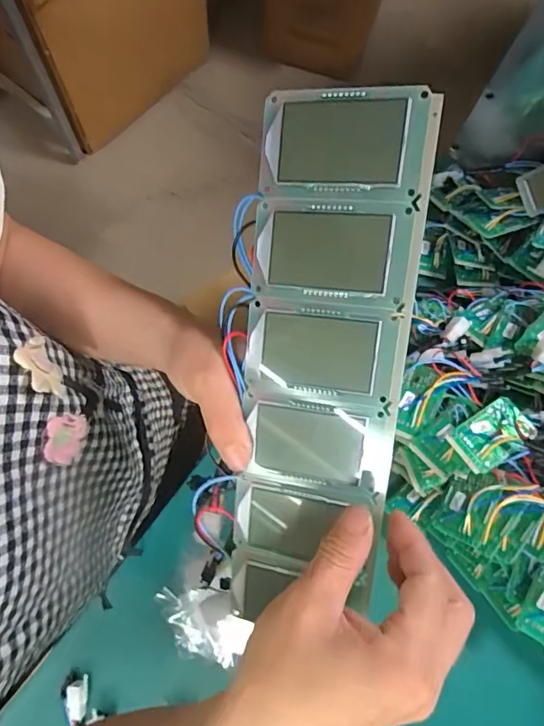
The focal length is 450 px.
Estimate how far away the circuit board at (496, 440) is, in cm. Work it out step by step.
Edge pixels: (461, 459), (525, 415)
Actual size ~ 7.8 cm
Size in the image = sqrt((525 - 461)**2 + (459 - 415)**2) = 78 px
Depth = focal length * actual size / size in the image = 450 * 7.8 / 78 = 45.0 cm
